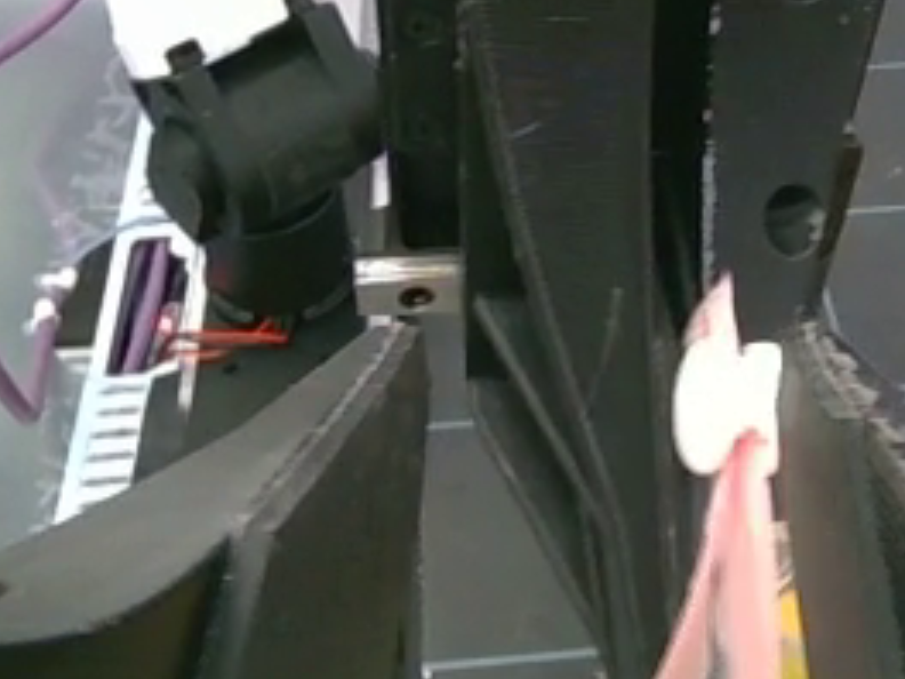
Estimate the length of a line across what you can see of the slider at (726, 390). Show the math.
Real size ≈ 2.2 cm
Endpoints: (726, 279), (726, 454)
Size in pixels = 454 - 279 = 175 px
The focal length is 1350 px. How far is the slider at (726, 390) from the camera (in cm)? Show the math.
Distance from the camera = focal length * real size / size in pixels = 1350 * 2.2 / 175 = 17.0 cm
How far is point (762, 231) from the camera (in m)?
0.174
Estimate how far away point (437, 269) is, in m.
0.222
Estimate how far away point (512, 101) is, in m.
0.163
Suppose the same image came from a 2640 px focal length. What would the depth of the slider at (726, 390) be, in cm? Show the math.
Distance from the camera = focal length * real size / size in pixels = 2640 * 2.2 / 175 = 33.2 cm
